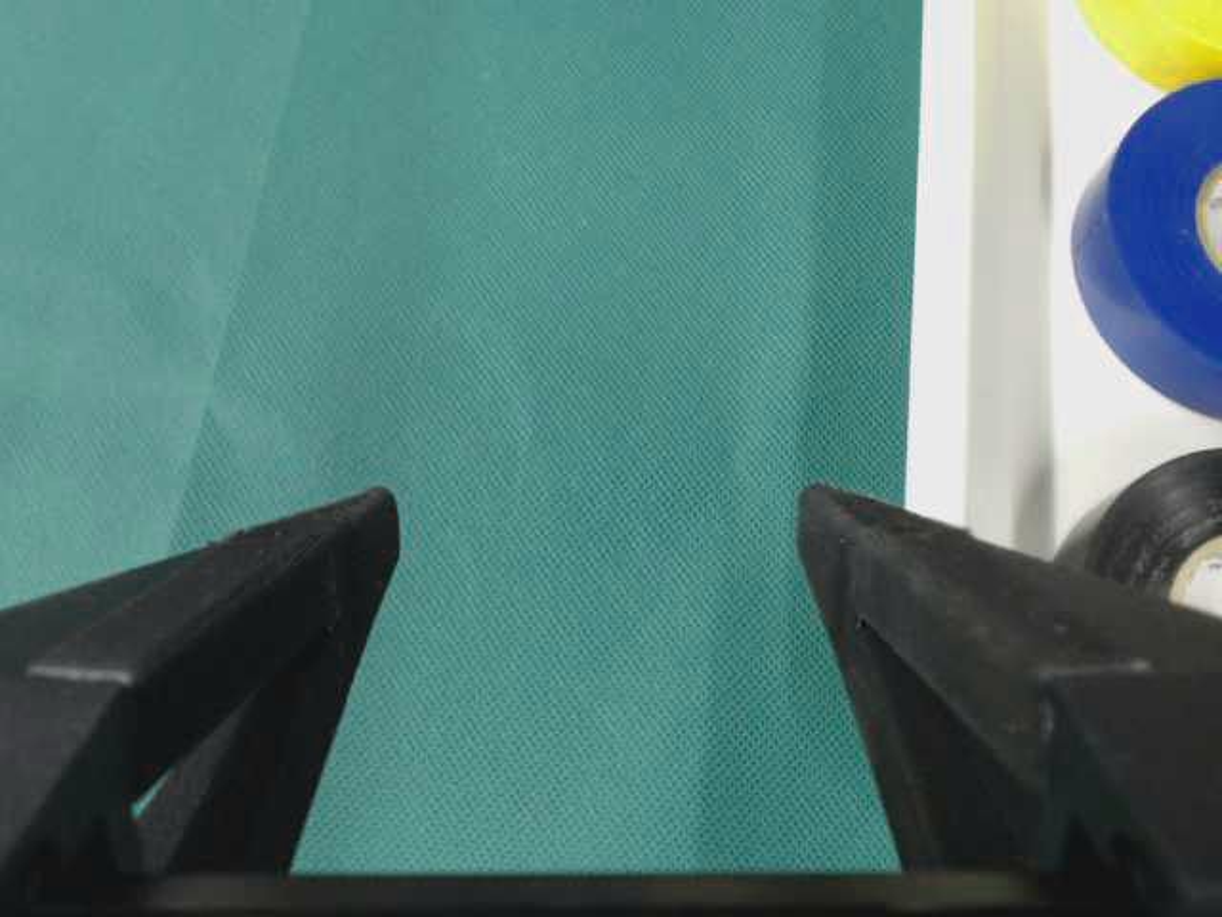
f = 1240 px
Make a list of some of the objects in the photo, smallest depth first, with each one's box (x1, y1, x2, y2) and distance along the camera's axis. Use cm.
1. black tape roll: [1058, 449, 1222, 602]; 23.3 cm
2. blue tape roll: [1073, 80, 1222, 416]; 24.9 cm
3. white box: [907, 0, 1222, 556]; 25.9 cm

